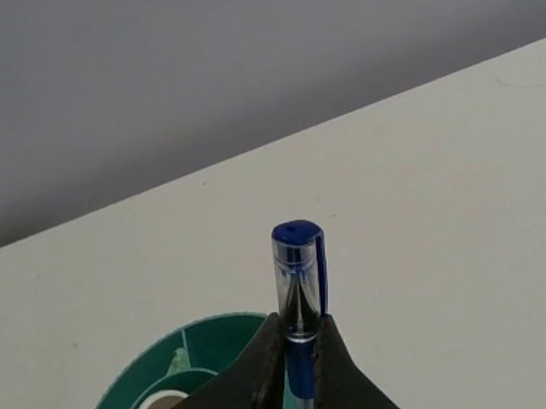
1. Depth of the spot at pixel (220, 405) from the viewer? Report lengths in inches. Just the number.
3.4
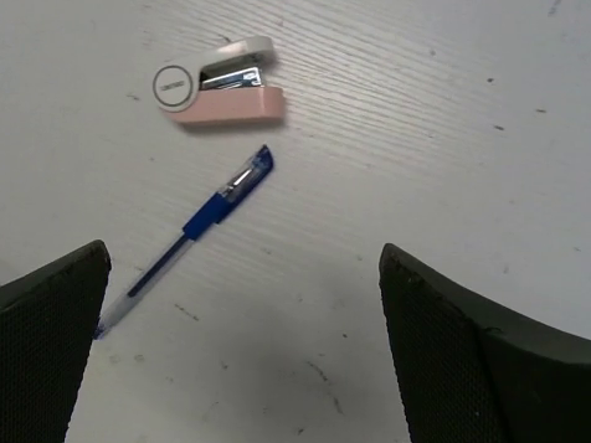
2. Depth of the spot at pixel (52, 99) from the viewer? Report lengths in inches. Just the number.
10.7
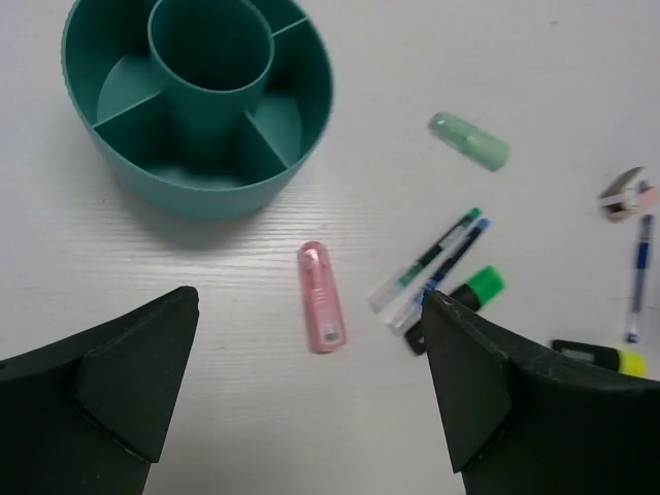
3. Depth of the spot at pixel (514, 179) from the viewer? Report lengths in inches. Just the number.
16.0
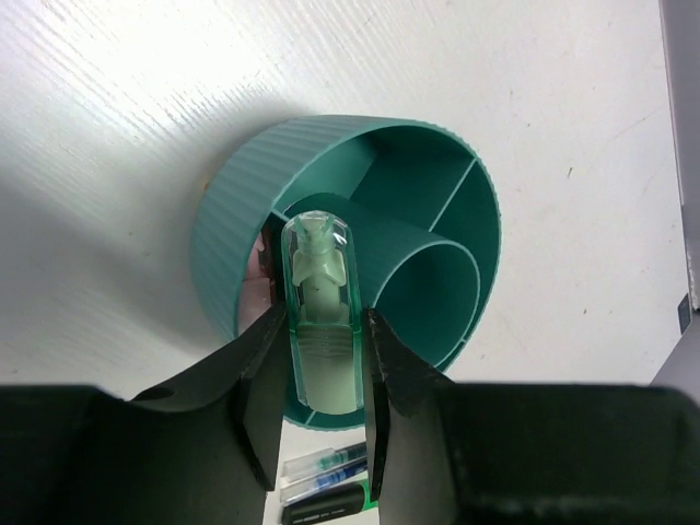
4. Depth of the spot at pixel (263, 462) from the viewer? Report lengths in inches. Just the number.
3.6
